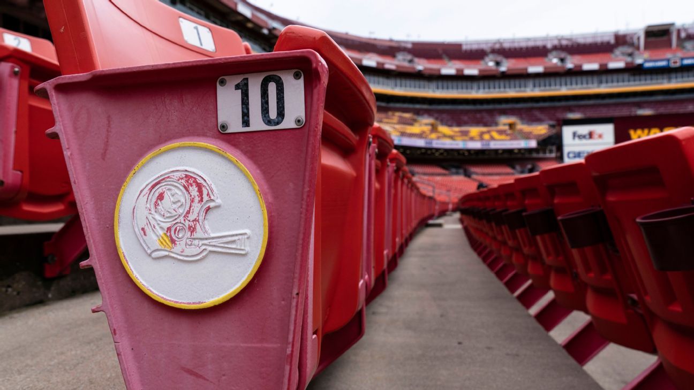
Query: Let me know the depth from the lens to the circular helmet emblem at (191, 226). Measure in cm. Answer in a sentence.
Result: The depth is 66 cm.
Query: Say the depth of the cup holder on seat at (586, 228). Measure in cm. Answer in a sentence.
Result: I'd say 93 cm.
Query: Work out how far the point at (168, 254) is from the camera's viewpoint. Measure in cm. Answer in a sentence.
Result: That's 67 cm.
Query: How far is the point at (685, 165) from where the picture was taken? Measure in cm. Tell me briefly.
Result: Maybe 64 cm.
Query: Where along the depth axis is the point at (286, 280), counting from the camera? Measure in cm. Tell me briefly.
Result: 64 cm or so.
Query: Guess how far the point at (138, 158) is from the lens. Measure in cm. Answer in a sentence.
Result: I'd say 69 cm.
